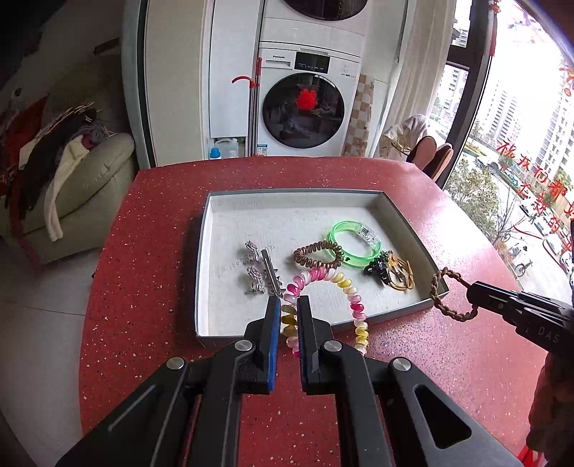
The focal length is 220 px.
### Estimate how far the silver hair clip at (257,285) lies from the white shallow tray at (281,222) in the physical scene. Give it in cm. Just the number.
11.3

